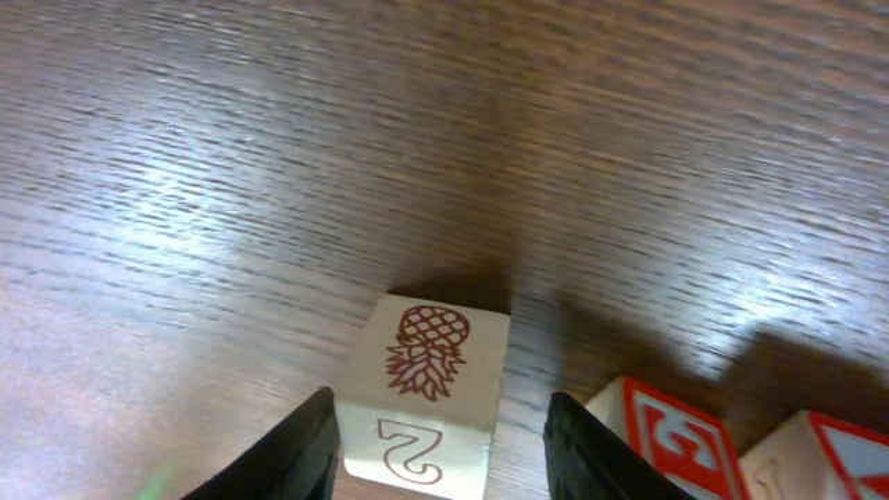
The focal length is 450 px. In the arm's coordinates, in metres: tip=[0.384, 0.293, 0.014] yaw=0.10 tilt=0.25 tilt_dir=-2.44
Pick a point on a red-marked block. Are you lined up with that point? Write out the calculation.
Red-marked block: at (820, 460)
Where the gripper would land: (439, 414)
Gap right in the image ≈ 0.076 m
Gap up in the image ≈ -0.004 m
Image right, in the arm's axes = (cos(yaw), sin(yaw)) = (cos(0.10), sin(0.10)) = (0.995, 0.100)
Image up, in the arm's axes = (-sin(yaw), cos(yaw)) = (-0.100, 0.995)
Move = gap right * image right + gap up * image up = 0.076 * (0.995, 0.100) + (-0.004) * (-0.100, 0.995) = (0.076, 0.004) m
Goal = tip + move = (0.384, 0.293) + (0.076, 0.004) = (0.460, 0.297) m
Length of the move = sqrt(0.076^2 + 0.004^2) = 0.076 m
Lined up (within 0.02 m)? 0.076 >= 0.02, so no
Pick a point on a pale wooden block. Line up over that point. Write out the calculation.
Pale wooden block: at (418, 389)
Where the gripper would land: (439, 414)
Gap right in the image ≈ -0.003 m
Gap up in the image ≈ 0.014 m
Image right, in the arm's axes = (cos(yaw), sin(yaw)) = (cos(0.10), sin(0.10)) = (0.995, 0.100)
Image up, in the arm's axes = (-sin(yaw), cos(yaw)) = (-0.100, 0.995)
Move = gap right * image right + gap up * image up = -0.003 * (0.995, 0.100) + 0.014 * (-0.100, 0.995) = (-0.004, 0.014) m
Goal = tip + move = (0.384, 0.293) + (-0.004, 0.014) = (0.380, 0.307) m
Length of the move = sqrt((-0.004)^2 + 0.014^2) = 0.015 m
Lined up before the move (within 0.02 m)? 0.015 < 0.02, so yes
